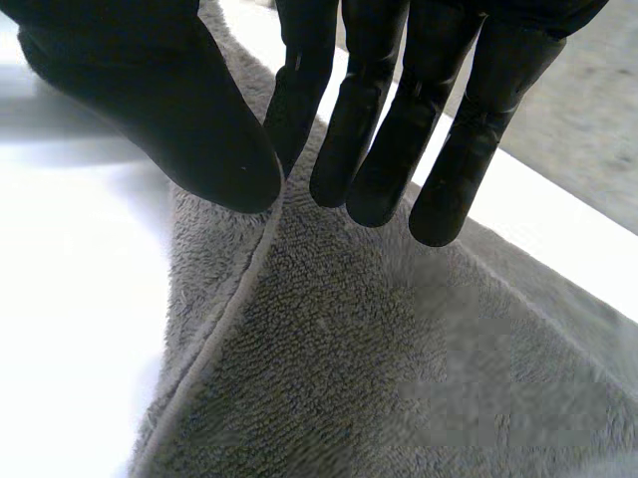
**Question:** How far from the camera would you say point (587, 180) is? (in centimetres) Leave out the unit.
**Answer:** 58.2

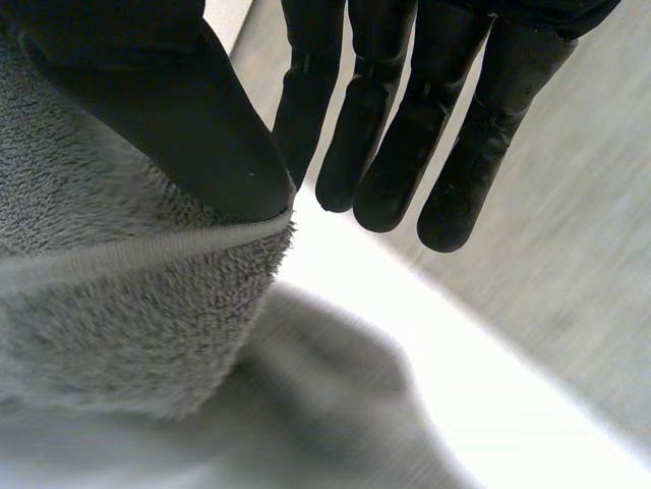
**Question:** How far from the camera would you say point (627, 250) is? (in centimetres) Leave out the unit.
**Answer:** 48.2

